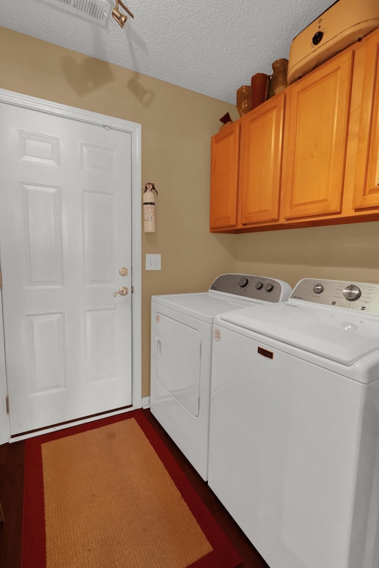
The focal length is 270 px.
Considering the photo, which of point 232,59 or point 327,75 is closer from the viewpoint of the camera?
point 327,75

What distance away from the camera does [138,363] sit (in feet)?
6.84

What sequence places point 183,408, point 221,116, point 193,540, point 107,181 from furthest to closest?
point 221,116 > point 107,181 > point 183,408 > point 193,540

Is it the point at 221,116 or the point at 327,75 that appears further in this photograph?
the point at 221,116

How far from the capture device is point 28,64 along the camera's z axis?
1.58m

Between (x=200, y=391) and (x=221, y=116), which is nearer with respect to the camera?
(x=200, y=391)

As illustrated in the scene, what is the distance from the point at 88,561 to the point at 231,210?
2.01m

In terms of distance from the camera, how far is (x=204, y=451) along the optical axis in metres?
1.40

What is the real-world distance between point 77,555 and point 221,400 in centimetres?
85

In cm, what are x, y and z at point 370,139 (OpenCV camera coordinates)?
(77, -62, 114)

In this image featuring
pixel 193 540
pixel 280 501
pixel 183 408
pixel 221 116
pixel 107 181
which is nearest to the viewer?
pixel 280 501

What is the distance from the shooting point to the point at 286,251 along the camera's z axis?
1.96 metres

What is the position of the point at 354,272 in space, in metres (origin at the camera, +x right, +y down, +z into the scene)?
(0.94, -0.07, 1.54)

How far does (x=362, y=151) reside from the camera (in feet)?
3.84

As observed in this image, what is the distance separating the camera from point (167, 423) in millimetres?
1779

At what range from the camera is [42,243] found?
67.6 inches

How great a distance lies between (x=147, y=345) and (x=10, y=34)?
209 centimetres

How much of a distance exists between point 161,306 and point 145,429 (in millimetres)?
880

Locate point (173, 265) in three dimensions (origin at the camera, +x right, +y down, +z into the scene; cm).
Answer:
(-13, -15, 216)

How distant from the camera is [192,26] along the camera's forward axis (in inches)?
57.9

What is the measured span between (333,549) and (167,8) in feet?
7.52

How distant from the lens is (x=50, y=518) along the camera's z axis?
125 centimetres

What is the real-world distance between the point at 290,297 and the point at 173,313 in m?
0.70
